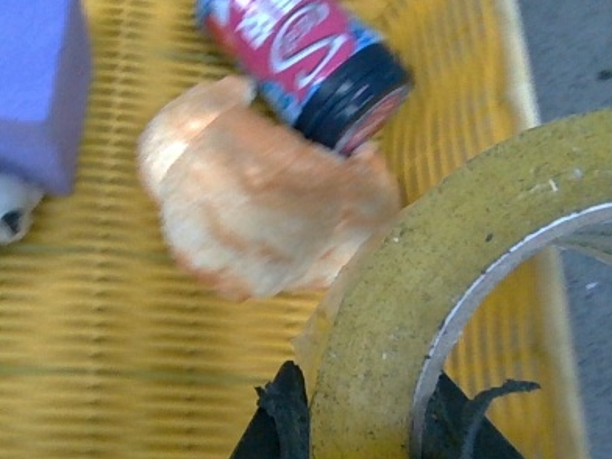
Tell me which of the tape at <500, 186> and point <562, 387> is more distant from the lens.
point <562, 387>
